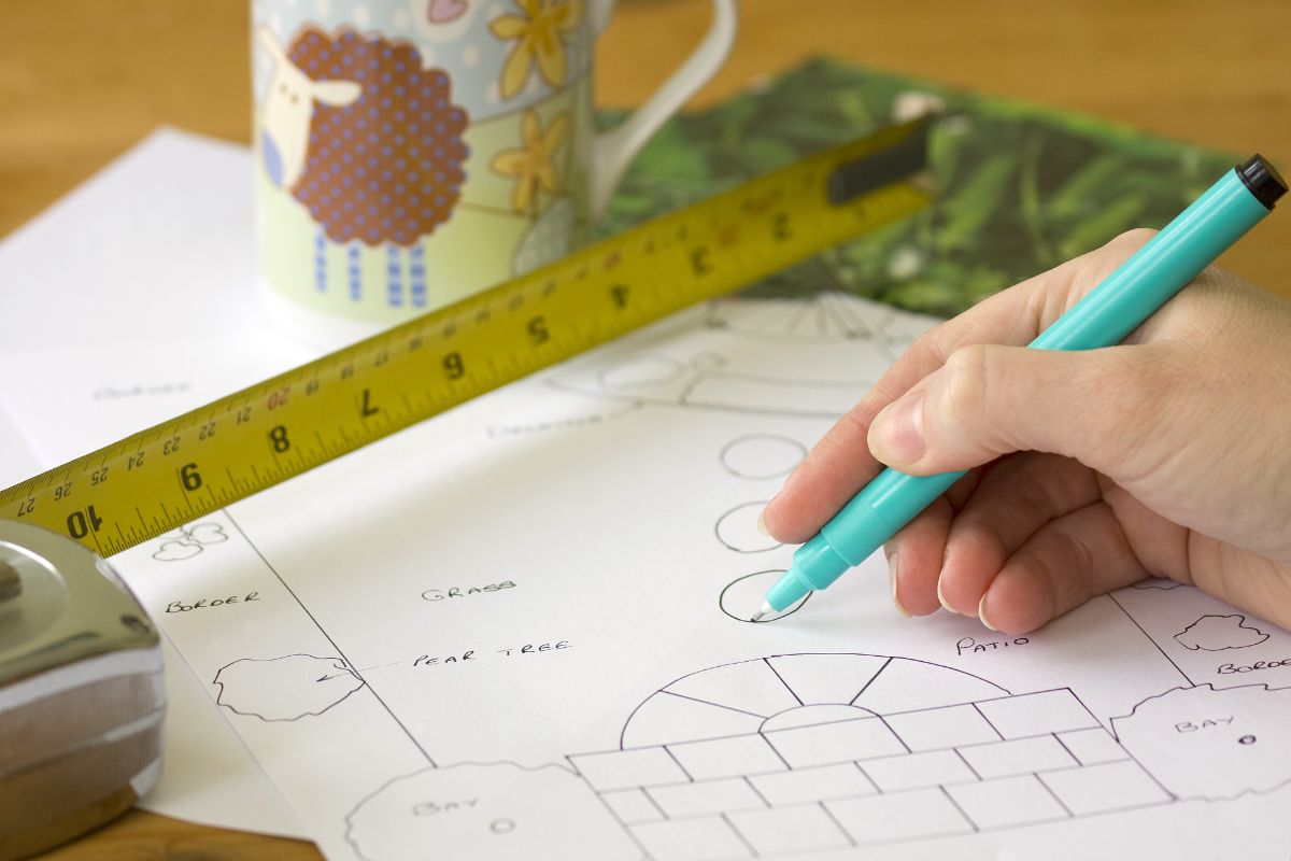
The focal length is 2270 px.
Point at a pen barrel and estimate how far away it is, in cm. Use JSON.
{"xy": [1157, 267], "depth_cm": 43.0}
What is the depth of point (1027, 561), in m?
0.457
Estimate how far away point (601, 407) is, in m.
0.537
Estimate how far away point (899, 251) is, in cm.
60.1
